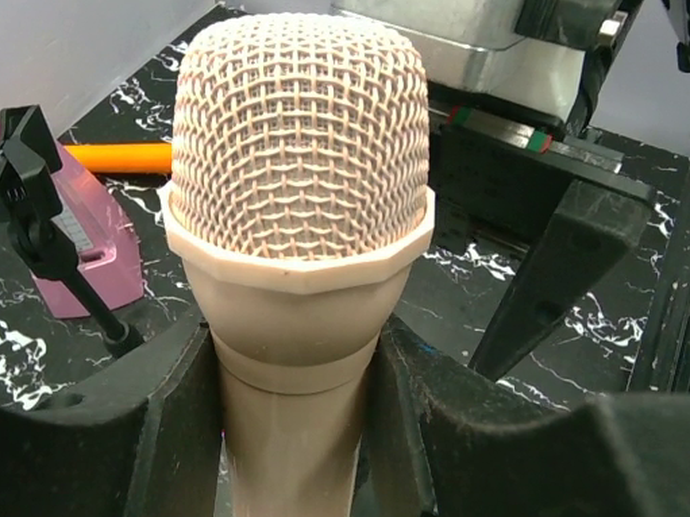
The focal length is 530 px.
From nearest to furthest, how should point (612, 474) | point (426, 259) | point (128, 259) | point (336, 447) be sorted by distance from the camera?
point (612, 474) < point (336, 447) < point (128, 259) < point (426, 259)

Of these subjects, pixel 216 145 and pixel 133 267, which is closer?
pixel 216 145

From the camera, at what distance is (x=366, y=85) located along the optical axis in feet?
0.258

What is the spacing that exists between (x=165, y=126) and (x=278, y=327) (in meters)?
0.647

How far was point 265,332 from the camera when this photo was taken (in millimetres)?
90

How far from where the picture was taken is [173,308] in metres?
0.525

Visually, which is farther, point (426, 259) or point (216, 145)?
point (426, 259)

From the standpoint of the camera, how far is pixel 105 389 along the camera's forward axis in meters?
0.077

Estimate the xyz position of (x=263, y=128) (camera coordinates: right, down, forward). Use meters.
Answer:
(-0.012, -0.019, 0.076)

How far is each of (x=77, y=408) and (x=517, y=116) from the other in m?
0.138

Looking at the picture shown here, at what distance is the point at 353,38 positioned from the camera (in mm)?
81

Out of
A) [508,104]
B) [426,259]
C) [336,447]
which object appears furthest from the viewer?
[426,259]

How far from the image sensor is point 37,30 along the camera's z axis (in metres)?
0.576

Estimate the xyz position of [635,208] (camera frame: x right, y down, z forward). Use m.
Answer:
(0.077, -0.013, 0.145)

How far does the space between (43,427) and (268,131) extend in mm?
49

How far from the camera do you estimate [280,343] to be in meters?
0.092

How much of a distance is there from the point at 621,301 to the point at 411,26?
0.511m

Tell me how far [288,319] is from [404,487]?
31 mm

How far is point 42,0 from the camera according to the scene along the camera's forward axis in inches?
22.30

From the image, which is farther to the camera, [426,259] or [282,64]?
[426,259]

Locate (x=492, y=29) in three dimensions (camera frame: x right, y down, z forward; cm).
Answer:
(3.0, -4.6, 10.7)

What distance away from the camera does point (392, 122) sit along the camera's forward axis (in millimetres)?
81

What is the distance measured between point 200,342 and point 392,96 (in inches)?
2.26
